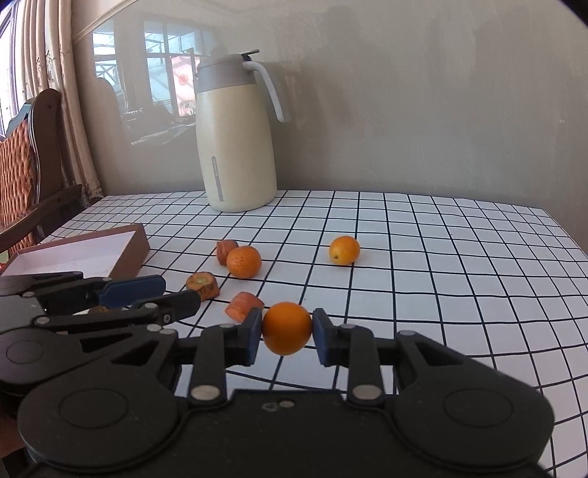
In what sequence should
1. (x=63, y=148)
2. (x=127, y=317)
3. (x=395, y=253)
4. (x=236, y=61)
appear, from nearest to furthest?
(x=127, y=317) < (x=395, y=253) < (x=236, y=61) < (x=63, y=148)

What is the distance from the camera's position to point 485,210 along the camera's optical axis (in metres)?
0.40

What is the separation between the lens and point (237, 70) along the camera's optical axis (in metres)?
0.36

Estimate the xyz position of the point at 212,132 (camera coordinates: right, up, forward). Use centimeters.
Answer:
(-12.1, 18.7, 40.1)

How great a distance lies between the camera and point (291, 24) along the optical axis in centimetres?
38.5

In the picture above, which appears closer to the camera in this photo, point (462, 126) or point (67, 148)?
point (462, 126)

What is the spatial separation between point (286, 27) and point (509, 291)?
55.2 cm

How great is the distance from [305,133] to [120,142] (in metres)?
0.52

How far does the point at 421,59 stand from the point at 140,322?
54.4cm

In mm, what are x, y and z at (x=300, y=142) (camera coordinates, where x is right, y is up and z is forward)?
(26, 208, 511)

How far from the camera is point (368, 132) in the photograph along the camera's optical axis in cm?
46.4

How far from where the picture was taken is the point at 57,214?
58.4 centimetres

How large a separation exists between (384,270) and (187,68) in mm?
562

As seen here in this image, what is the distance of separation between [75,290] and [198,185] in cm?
52.9

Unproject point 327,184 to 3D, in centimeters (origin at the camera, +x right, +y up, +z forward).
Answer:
(8.1, 13.0, 54.0)

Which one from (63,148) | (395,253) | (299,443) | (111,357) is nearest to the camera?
(299,443)

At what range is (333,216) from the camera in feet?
1.40

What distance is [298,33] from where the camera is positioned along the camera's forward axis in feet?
1.29

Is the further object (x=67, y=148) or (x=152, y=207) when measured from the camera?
(x=67, y=148)

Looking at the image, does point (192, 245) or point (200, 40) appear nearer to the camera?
point (192, 245)

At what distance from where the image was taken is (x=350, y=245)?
0.30 metres

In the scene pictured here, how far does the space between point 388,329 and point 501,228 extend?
30.5 centimetres

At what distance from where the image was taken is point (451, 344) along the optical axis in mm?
199
